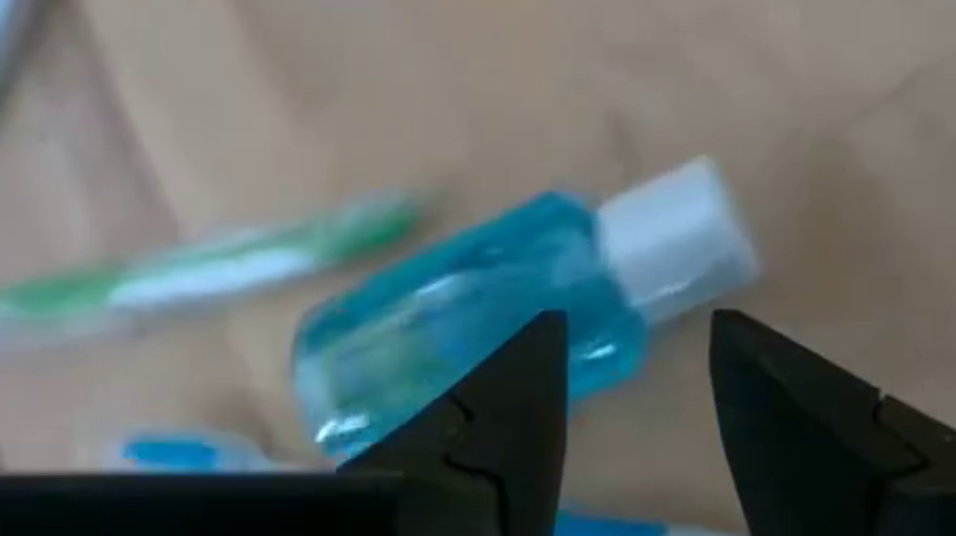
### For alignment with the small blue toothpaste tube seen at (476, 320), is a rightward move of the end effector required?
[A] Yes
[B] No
B

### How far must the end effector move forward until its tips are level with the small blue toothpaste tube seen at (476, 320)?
9 mm

